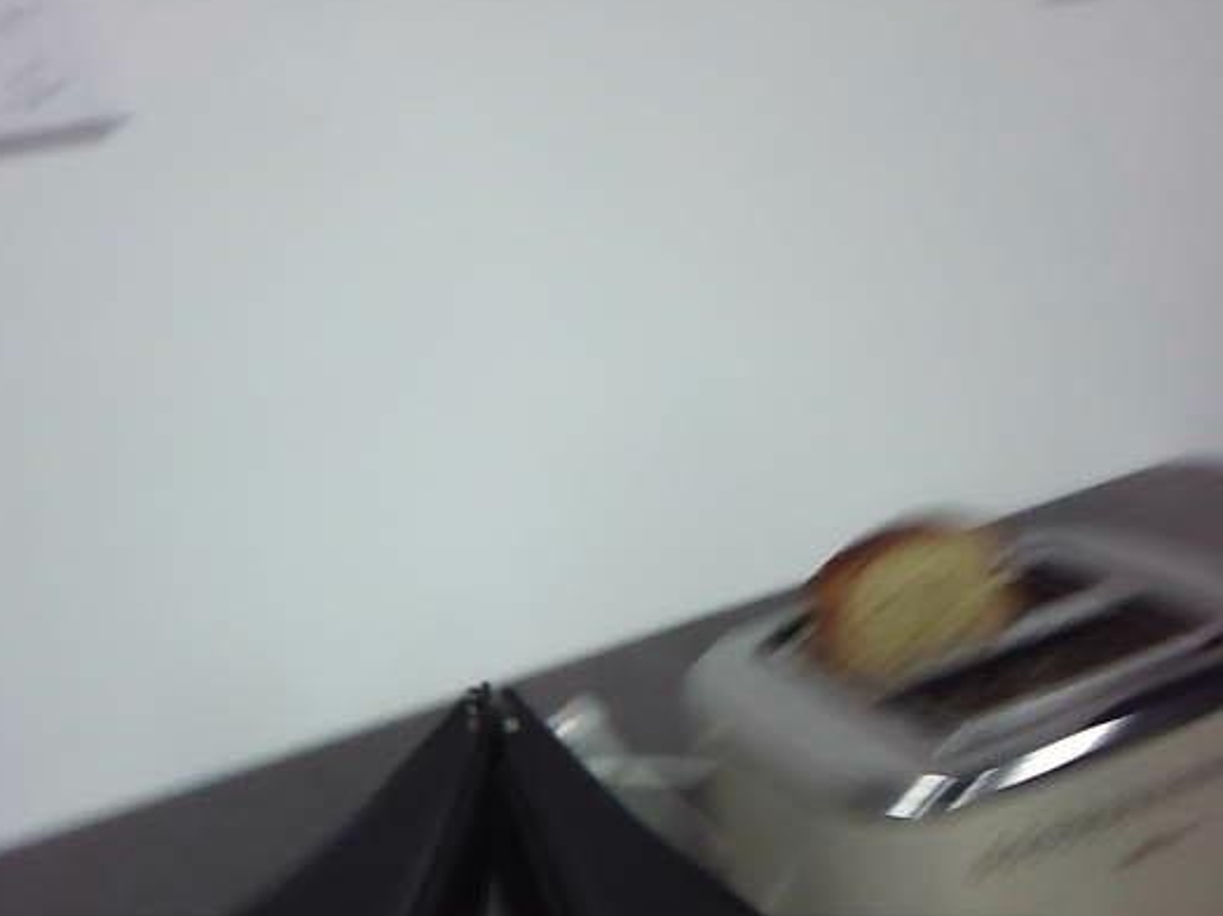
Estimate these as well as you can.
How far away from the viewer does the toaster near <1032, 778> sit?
38.3 cm

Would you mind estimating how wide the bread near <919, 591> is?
6.1 cm

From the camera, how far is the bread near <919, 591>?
48.0 cm

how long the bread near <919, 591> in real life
9.5 cm

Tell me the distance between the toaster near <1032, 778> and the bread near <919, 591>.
11.4 cm

